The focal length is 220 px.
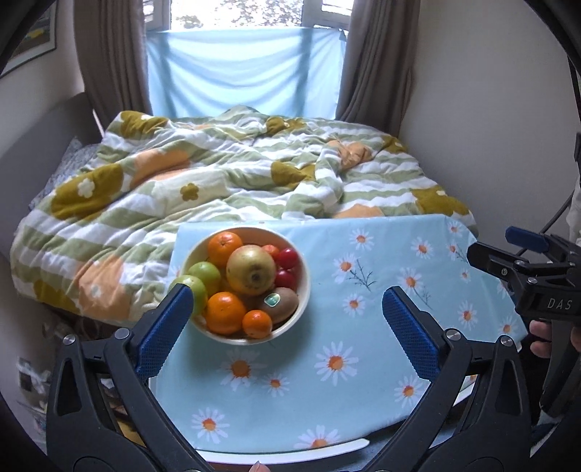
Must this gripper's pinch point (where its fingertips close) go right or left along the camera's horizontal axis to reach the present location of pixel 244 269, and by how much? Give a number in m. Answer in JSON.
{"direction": "left", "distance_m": 0.057}

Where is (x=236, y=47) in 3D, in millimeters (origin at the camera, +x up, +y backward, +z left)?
(1094, -1054, 331)

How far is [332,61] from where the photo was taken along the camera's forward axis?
3.944ft

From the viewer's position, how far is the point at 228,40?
100.8 centimetres

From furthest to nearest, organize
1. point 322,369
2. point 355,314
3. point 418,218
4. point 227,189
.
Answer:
point 227,189 > point 418,218 > point 355,314 > point 322,369

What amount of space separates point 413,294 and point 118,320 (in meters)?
0.756

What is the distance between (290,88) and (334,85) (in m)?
0.320

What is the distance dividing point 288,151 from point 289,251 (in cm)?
72.8

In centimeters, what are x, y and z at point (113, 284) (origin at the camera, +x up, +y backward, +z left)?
(-17.8, -47.7, 50.5)

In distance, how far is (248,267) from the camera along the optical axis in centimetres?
27.9

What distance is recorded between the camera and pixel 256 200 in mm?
735

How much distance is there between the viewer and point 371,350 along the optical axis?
0.278m

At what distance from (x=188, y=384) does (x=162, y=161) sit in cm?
76.9

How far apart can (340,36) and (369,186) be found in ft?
3.564

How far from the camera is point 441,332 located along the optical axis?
6.6 cm

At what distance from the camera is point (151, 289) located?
1.580 ft

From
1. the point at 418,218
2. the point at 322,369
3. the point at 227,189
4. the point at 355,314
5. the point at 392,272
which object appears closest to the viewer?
the point at 322,369

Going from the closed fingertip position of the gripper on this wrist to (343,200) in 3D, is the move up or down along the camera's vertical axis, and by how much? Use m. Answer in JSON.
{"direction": "up", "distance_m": 0.112}

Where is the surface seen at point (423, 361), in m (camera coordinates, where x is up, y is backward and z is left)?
(-0.055, -0.063, -0.053)

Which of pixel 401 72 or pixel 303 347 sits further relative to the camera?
pixel 401 72

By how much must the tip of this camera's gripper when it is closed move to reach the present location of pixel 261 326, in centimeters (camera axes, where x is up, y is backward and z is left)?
(-9.1, -11.8, 3.3)

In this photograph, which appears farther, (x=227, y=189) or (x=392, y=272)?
(x=227, y=189)

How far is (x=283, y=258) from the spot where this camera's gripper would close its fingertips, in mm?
208

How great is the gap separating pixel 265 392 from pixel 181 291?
0.765ft

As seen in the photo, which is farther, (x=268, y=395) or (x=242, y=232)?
(x=242, y=232)

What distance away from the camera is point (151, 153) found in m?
0.712

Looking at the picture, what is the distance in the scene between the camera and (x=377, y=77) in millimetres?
1154
